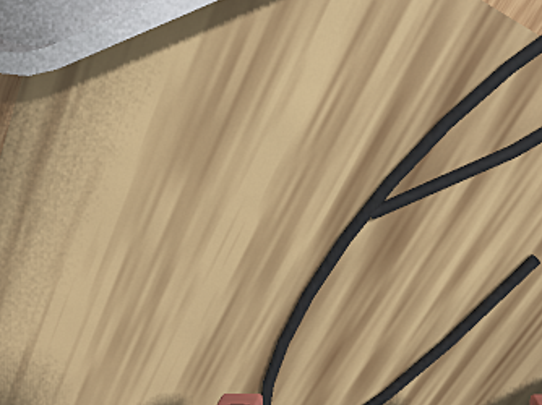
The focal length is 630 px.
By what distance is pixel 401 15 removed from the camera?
17.2cm

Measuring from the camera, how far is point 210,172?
196 millimetres

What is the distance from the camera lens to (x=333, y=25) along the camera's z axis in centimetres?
17.5

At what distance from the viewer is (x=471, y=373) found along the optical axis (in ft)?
0.708

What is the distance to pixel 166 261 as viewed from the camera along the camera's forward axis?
0.210 metres

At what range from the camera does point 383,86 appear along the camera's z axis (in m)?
0.180
